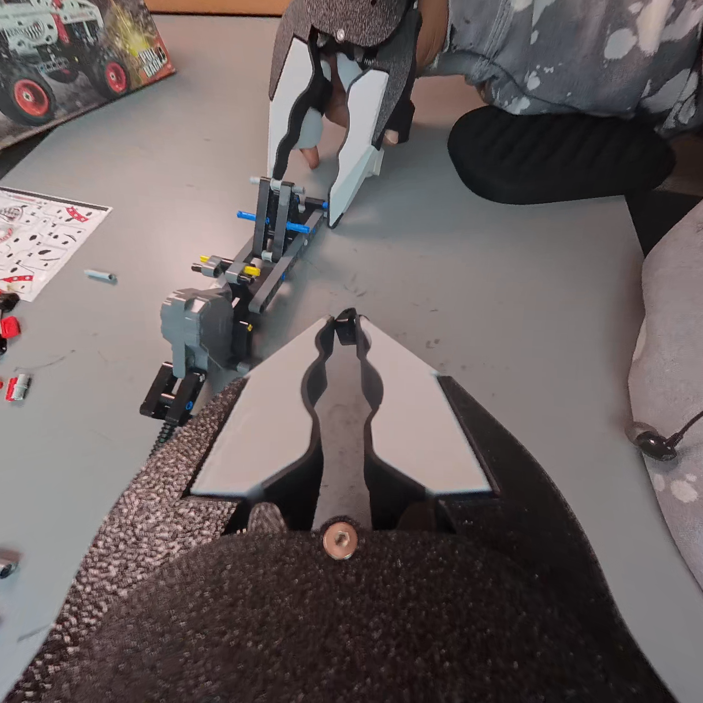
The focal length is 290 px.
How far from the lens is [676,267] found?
178mm

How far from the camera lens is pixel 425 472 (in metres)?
0.068

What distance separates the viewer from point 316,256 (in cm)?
23.6

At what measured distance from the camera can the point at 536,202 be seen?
0.825 feet

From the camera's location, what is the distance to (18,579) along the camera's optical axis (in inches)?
5.80

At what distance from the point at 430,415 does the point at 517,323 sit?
15.6cm

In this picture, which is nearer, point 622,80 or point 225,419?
point 225,419

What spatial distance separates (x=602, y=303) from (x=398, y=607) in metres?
0.246

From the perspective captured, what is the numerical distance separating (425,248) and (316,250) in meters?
0.087

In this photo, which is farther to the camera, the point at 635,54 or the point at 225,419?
the point at 635,54

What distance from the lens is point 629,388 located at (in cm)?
17.7

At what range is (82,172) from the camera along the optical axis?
0.293 metres

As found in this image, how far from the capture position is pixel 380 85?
0.196 meters

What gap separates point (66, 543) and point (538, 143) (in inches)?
17.00

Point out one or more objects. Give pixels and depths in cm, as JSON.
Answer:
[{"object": "speckled grey sleeve", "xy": [570, 49], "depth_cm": 22.6}, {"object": "grey motor block", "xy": [197, 327], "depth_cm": 15.2}]

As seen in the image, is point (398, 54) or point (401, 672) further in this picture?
point (398, 54)

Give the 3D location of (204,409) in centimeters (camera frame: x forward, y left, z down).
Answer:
(8.3, 4.2, 1.6)

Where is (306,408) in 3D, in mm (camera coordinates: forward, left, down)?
(84, 13, 16)
